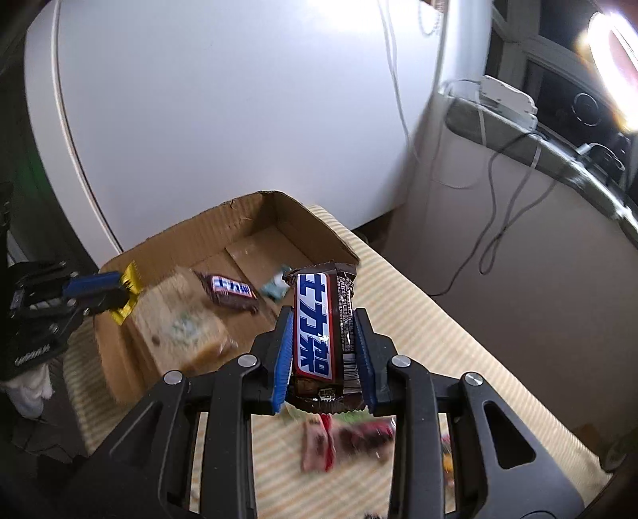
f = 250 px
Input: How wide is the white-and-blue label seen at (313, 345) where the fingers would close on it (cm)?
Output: ~1.6 centimetres
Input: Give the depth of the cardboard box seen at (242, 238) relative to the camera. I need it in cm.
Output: ~31.8 centimetres
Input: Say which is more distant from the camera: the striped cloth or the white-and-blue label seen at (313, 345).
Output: the striped cloth
